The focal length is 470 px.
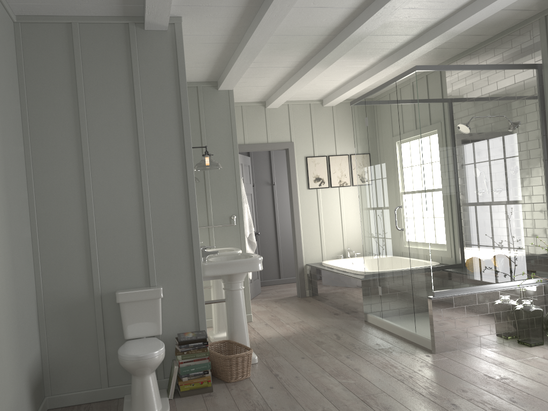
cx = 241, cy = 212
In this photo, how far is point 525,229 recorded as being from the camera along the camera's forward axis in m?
4.09

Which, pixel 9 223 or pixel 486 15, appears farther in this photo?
pixel 486 15

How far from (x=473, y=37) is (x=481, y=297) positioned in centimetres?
251

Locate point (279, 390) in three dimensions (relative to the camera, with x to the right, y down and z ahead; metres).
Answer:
(0.27, 1.26, 3.35)

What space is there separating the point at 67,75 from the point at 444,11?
3026mm

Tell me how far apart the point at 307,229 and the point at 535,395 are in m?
3.98

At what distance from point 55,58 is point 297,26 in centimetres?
193

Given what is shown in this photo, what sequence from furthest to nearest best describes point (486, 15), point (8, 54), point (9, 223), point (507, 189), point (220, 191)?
point (220, 191) > point (507, 189) > point (486, 15) > point (8, 54) > point (9, 223)

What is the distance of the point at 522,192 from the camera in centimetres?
409

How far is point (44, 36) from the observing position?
11.0ft

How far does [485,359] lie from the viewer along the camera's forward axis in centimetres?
363

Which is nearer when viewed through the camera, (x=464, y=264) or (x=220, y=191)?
(x=464, y=264)

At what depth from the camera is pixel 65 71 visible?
11.1 ft

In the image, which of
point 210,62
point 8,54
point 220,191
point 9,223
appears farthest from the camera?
point 220,191

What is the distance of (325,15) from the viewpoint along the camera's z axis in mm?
3761

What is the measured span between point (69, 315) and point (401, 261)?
9.45ft

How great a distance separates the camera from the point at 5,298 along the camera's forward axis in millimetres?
2580

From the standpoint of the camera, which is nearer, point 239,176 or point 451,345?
point 451,345

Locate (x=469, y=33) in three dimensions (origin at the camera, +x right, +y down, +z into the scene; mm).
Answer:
(2153, -1692, 4460)

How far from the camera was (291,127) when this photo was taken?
263 inches

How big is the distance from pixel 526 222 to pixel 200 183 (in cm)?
323

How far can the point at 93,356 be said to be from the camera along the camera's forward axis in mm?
3410

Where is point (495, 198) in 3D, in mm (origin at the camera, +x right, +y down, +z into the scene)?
(2170, -120, 4034)
